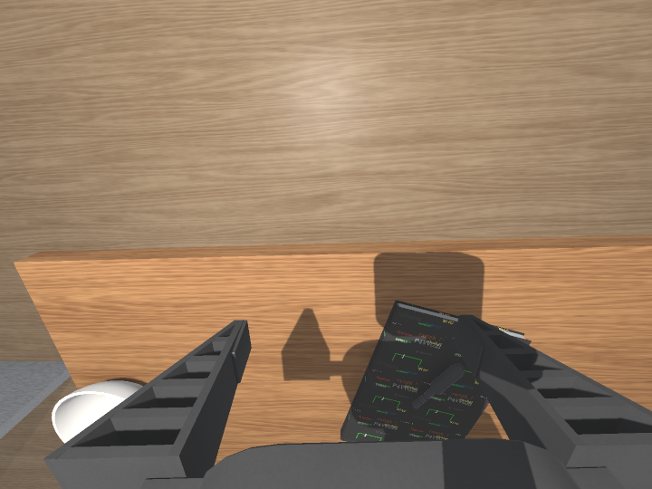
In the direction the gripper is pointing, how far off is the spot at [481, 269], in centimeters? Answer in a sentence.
Looking down the gripper's axis, the fingertips are behind the spot at [481, 269] by 10.6 centimeters.
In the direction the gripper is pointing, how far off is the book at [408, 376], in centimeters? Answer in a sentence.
Looking down the gripper's axis, the fingertips are behind the book at [408, 376] by 9.6 centimeters.
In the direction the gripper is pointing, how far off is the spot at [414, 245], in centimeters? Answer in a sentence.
Looking down the gripper's axis, the fingertips are behind the spot at [414, 245] by 12.6 centimeters.
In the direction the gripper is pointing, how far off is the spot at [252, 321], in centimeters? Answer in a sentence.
Looking down the gripper's axis, the fingertips are behind the spot at [252, 321] by 11.8 centimeters.
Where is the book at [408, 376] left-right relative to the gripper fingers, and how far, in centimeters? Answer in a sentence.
With respect to the gripper tips, the lateral displacement of the book at [408, 376] is 7.0 centimeters right.
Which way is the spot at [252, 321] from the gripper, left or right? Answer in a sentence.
With the gripper as reference, the spot at [252, 321] sits to the left.
